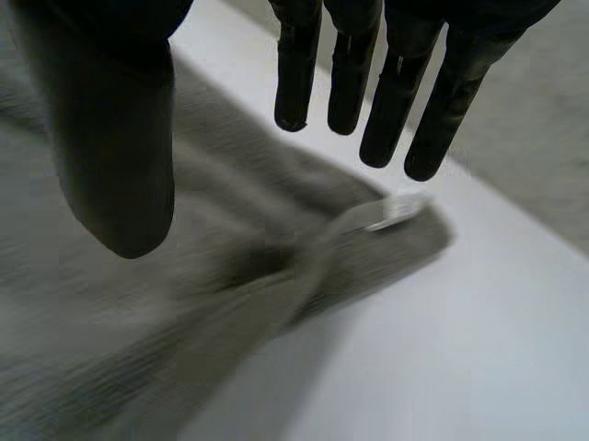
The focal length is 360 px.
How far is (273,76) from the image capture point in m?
0.598

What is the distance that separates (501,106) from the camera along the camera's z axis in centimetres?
56.6

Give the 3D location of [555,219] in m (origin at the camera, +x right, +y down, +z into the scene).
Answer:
(0.425, 0.003, 0.578)

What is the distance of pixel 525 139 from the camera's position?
564mm

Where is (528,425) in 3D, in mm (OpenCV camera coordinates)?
(175, 154, 265)

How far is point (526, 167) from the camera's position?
575mm

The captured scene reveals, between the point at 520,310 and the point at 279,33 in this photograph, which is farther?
the point at 279,33

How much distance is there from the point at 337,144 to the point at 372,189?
94 millimetres

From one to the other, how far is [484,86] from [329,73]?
0.905 ft

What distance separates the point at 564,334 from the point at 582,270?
0.673 feet

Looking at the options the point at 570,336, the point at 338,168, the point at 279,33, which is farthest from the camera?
the point at 279,33

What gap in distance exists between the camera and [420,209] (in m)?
0.483

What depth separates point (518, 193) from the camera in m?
0.594

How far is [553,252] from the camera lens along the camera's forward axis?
524 millimetres

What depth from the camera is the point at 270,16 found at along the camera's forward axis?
0.730 metres

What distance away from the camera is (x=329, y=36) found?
2.230 ft

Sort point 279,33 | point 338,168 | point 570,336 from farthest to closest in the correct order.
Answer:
point 279,33 → point 338,168 → point 570,336

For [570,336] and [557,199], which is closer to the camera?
[570,336]

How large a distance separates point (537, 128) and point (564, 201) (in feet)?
0.407

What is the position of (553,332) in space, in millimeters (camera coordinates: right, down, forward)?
(263, 115, 360)

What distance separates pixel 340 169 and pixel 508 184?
1.045 feet

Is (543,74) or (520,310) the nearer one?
(520,310)
